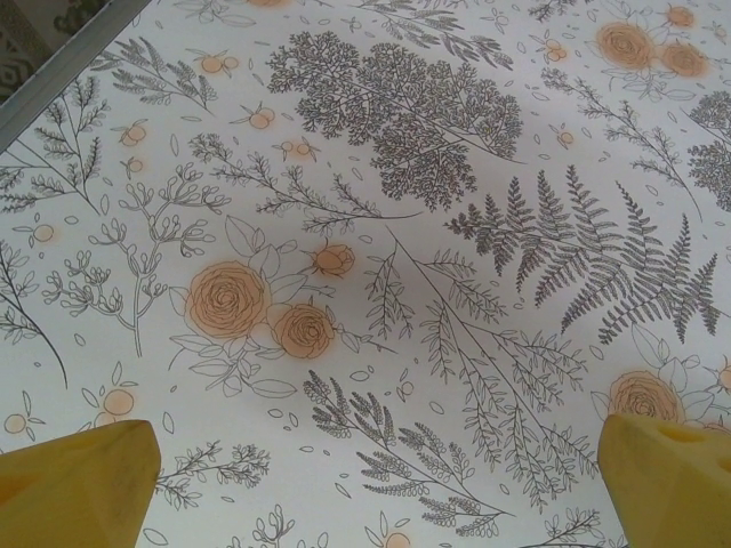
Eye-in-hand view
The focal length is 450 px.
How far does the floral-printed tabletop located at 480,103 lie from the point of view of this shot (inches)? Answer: 10.7 in from the camera.
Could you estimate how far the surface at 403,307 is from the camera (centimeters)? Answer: 22.6 cm.
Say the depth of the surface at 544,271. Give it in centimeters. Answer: 24.0 cm from the camera.
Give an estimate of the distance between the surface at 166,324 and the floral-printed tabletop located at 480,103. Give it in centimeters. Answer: Straight line: 21.7 cm.
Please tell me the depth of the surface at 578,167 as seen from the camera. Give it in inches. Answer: Maybe 10.4 in.
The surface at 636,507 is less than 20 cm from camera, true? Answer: yes
